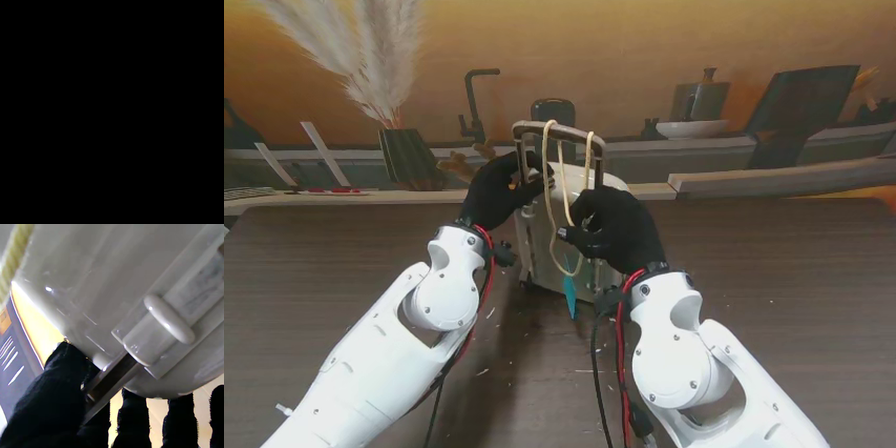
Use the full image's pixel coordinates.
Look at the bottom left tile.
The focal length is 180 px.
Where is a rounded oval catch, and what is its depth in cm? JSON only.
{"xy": [168, 319], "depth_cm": 6.3}
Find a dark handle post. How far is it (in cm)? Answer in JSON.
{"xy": [107, 382], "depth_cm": 8.0}
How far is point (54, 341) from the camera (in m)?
0.446
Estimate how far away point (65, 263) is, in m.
0.067
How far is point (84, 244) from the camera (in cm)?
6.4
